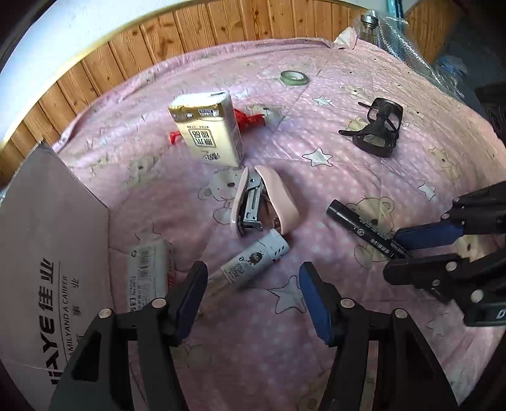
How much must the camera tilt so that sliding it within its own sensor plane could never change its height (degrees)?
34
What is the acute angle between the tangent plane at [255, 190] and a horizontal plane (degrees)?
2
